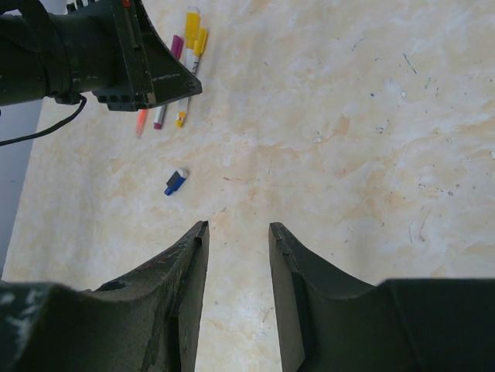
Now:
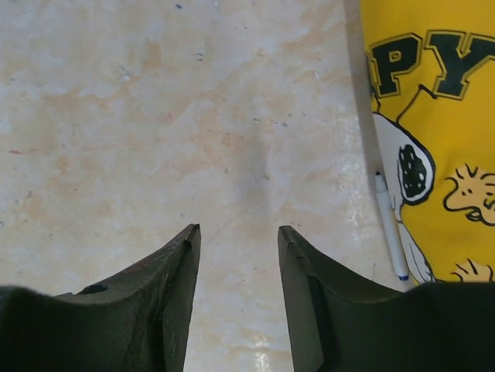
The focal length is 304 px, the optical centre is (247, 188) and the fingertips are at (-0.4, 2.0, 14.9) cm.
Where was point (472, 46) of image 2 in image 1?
out of view
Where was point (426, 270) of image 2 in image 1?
out of view
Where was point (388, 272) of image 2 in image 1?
out of view
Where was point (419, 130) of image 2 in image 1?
out of view
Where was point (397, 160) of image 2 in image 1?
out of view
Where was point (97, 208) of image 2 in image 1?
[265, 230]
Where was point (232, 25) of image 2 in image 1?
[414, 109]
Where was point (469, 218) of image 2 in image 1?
out of view
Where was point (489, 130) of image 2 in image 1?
out of view
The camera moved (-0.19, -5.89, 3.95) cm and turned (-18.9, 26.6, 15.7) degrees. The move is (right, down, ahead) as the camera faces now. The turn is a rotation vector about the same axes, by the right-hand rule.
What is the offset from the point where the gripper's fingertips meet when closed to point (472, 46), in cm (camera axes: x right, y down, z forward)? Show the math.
Match in image 1: out of view, so can't triangulate
Depth ≈ 14.7 cm
Right of the camera = (x - centre x) * depth / focal length = (472 - 247) * 14.7 / 304 = 10.9 cm
Down from the camera = (y - centre y) * depth / focal length = (46 - 188) * 14.7 / 304 = -6.9 cm
Offset = (right, down, depth) - fingertips = (10.9, -6.9, 14.7) - (-0.4, 2.0, 14.9) = (11.3, -8.9, -0.2) cm
Would closing now pinch that exact spot? no
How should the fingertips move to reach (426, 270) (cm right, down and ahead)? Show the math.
Match in image 1: out of view, so can't triangulate
Depth ≈ 18.2 cm
Right of the camera ≈ 10.9 cm
Down from the camera ≈ 5.0 cm
Offset = (right, down, depth) - fingertips = (10.9, 5.0, 18.2) - (-0.4, 2.0, 14.9) = (11.3, 3.0, 3.3) cm
Would closing now pinch that exact spot? no
